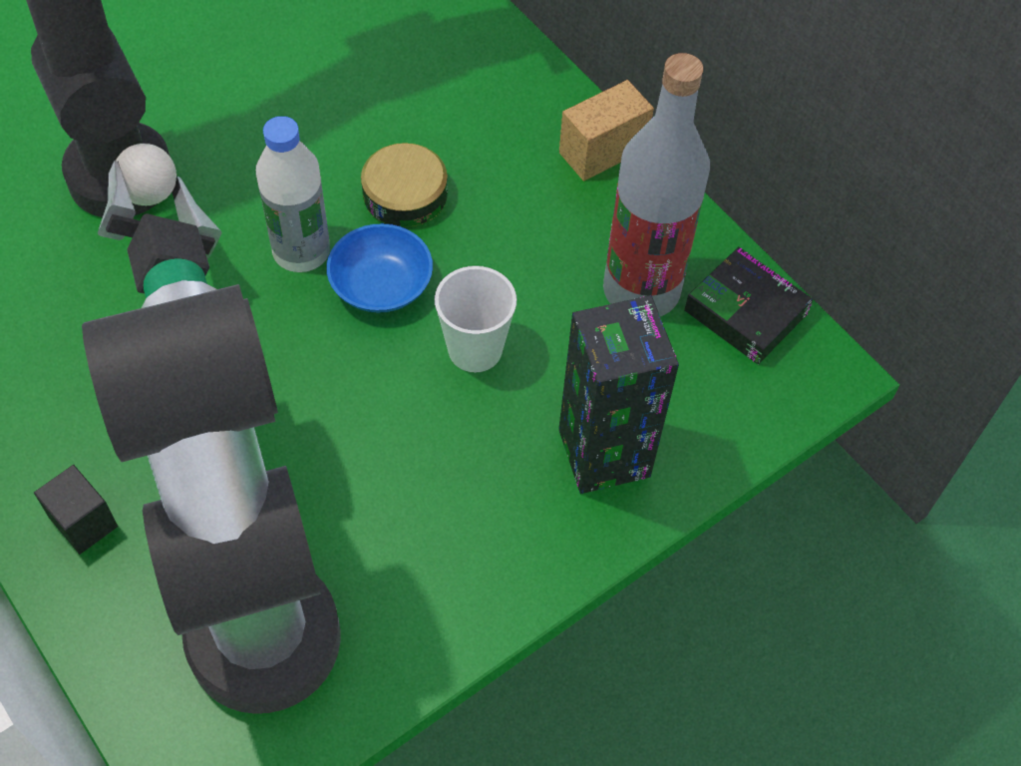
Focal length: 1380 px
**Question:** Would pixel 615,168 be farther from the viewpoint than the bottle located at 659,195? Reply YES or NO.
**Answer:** YES

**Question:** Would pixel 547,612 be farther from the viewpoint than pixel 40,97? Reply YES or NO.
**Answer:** NO

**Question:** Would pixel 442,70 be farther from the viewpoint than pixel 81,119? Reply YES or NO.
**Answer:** YES

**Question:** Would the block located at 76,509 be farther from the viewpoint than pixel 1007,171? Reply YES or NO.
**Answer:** NO

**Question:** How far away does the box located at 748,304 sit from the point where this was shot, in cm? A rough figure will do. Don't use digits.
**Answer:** one hundred thirty centimetres

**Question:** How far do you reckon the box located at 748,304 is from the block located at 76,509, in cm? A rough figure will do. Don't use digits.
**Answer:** sixty-three centimetres

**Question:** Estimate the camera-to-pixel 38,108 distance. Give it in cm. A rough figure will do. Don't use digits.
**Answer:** one hundred forty-four centimetres

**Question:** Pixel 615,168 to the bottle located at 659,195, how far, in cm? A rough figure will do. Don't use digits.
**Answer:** twenty-six centimetres

